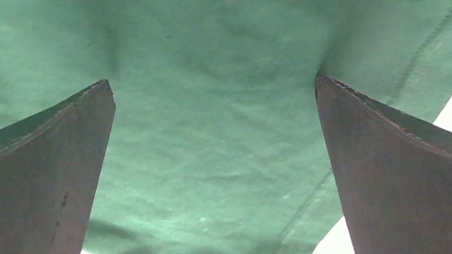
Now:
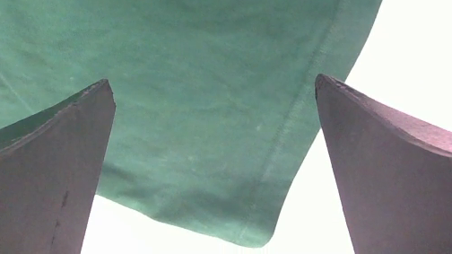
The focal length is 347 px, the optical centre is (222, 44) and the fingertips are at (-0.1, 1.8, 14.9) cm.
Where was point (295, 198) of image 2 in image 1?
out of view
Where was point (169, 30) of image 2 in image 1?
[186, 95]
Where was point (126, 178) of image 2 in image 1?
[128, 236]
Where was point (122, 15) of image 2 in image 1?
[126, 77]
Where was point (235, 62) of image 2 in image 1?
[266, 132]
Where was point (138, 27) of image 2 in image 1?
[147, 91]
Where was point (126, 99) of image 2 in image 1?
[129, 162]
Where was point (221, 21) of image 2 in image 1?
[255, 89]
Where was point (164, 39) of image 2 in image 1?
[180, 106]
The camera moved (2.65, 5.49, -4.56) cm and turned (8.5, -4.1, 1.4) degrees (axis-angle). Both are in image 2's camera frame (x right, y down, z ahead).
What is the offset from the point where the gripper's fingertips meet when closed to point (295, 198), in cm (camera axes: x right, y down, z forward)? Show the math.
In image 1: out of view, so can't triangulate
Estimated depth ≈ 23.0 cm
Right of the camera = (x - centre x) · depth / focal length = (295 - 222) · 23.0 / 347 = 4.8 cm
Down from the camera = (y - centre y) · depth / focal length = (198 - 44) · 23.0 / 347 = 10.2 cm
From the fingertips = (right, down, depth) - fingertips = (4.8, 10.2, 23.0) - (-0.1, 1.8, 14.9) = (4.9, 8.4, 8.1) cm
Between the fingers? no
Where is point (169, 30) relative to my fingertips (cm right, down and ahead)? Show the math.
In image 1: (186, 95)
Lens distortion: small
Corrected for the turn = (186, 95) rotated by (-8.5, 4.1, -1.4) degrees = (212, 149)
Disparity in y = 149 - 30 = 119 px
Pixels from centre = 149 - 44 = 105 px
Depth = (focal length · move down - pixels from centre · move ahead) / disparity = (347 · 5.49 - 105 · (-4.56)) / 119 = (1905.03 - (-478.8)) / 119 = 2383.83 / 119 = 20.0 cm
Right of the camera = (x - centre x) · depth / focal length = (169 - 222) · 20.0 / 347 = -3.1 cm
Down from the camera = (y - centre y) · depth / focal length = (30 - 44) · 20.0 / 347 = -0.8 cm
From the fingertips = (right, down, depth) - fingertips = (-3.1, -0.8, 20.0) - (-0.1, 1.8, 14.9) = (-3.0, -2.6, 5.1) cm
Between the fingers? no
